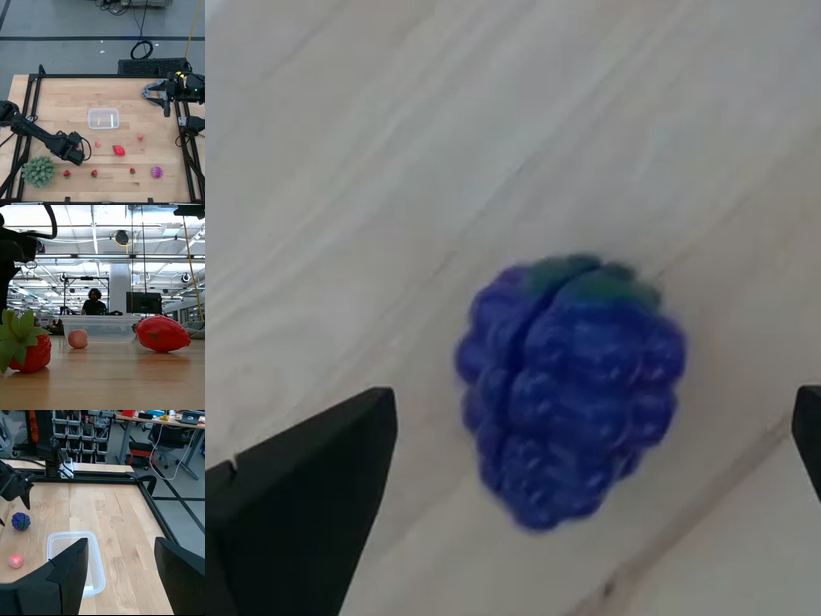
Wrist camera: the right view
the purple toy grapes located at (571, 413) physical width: 4.9 cm
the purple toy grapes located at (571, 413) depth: 10.8 cm
